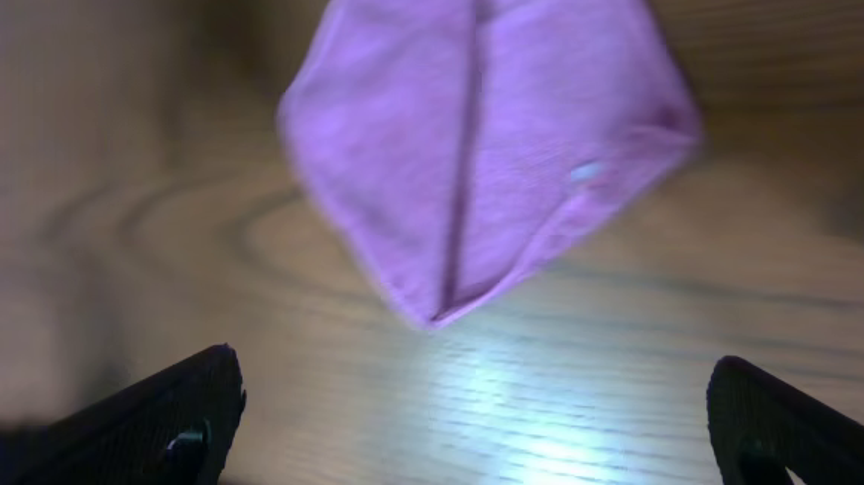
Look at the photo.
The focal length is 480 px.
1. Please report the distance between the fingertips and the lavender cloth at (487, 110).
6.7 in
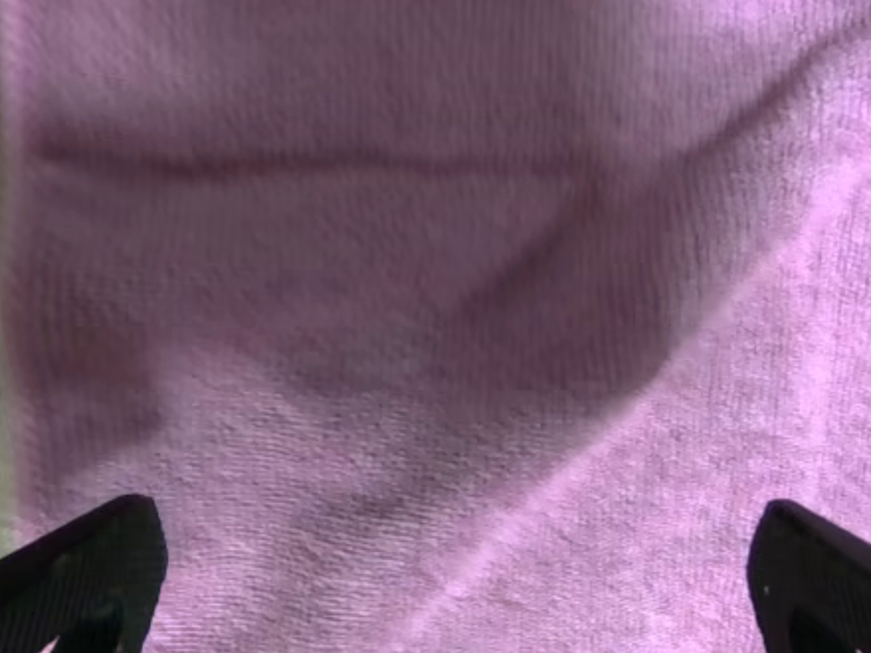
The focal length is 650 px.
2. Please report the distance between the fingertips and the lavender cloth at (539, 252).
2.3 in
